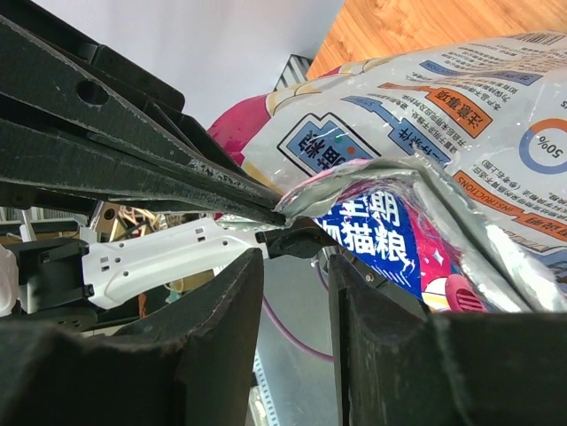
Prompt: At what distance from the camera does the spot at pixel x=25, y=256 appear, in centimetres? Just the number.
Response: 39.9

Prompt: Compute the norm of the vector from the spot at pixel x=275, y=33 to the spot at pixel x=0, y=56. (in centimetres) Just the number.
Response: 55.4

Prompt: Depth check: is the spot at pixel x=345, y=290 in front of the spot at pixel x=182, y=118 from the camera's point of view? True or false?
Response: true

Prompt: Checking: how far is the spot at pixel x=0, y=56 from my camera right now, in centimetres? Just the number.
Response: 11.1

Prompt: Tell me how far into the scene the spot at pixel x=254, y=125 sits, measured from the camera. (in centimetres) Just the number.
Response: 20.8

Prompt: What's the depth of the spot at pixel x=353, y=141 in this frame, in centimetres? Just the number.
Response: 18.4

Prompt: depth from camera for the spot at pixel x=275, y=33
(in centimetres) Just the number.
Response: 60.5

